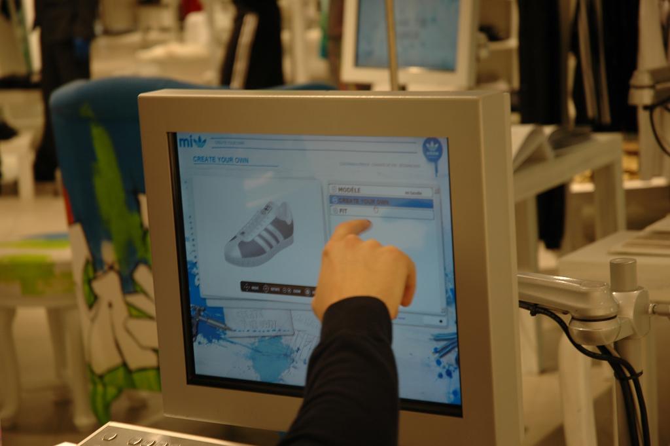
- Between the monitor screen at (284, 243) and the graffiti painted chair at (112, 230), what's the distance?
- roughly 5.4 ft
- How about the computer monitor at (279, 232), does it exceed 3 ft across? (yes/no)
- no
- What's the range from the camera to the computer monitor at (279, 232)?
- roughly 5.4 ft
- Identify the one closer to the camera: the monitor screen at (284, 243) or the graffiti painted chair at (112, 230).
- the monitor screen
- Please work out how wide the monitor screen at (284, 243) is.
- roughly 1.1 ft
